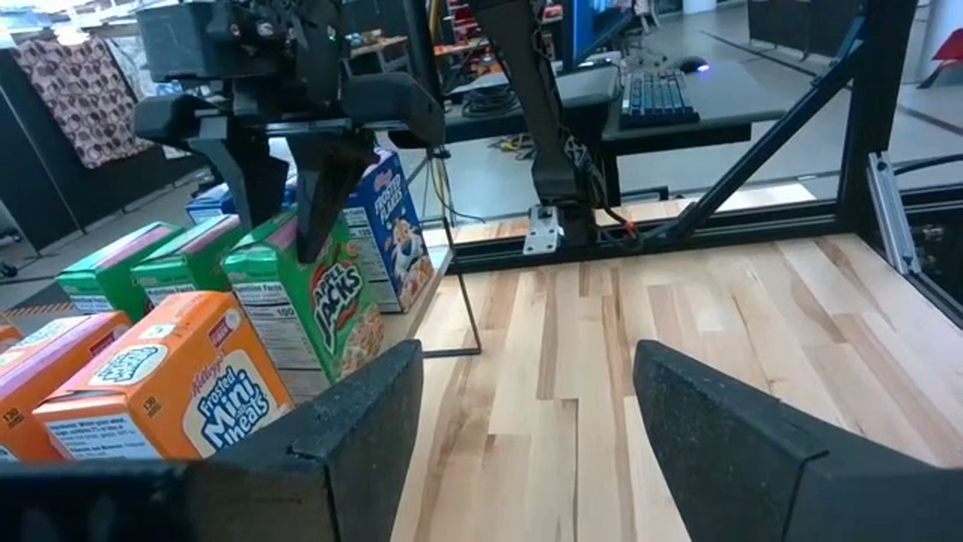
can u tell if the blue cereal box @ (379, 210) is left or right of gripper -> left
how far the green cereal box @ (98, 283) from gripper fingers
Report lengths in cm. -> 32.2 centimetres
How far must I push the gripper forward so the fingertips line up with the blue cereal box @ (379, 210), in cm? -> 28.2 centimetres
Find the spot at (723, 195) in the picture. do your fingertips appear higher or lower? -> lower
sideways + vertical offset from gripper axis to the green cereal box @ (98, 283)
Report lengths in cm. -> left: 25.6 centimetres, down: 5.4 centimetres
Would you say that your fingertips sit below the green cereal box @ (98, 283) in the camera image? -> yes
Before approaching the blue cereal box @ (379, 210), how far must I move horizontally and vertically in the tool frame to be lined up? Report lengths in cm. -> left: 9.5 centimetres, down: 2.7 centimetres
